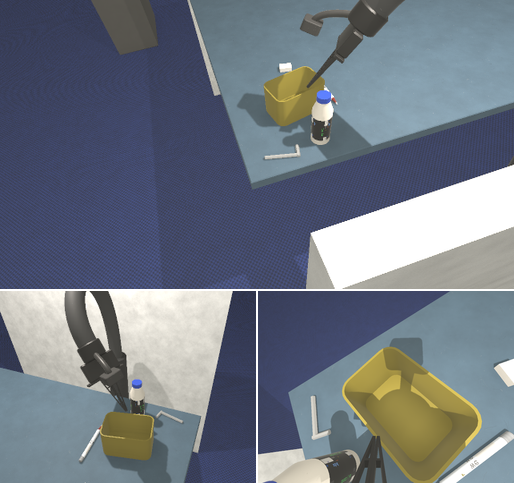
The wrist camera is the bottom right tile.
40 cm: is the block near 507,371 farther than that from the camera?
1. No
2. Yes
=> 1.
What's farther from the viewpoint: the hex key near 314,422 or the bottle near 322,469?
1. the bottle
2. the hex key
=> 2.
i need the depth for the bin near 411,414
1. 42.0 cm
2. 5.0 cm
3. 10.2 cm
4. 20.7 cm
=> 4.
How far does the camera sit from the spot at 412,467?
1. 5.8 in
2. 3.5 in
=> 1.
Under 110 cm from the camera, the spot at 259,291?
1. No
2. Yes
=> 1.
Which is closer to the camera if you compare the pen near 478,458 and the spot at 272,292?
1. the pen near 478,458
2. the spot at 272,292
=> 1.
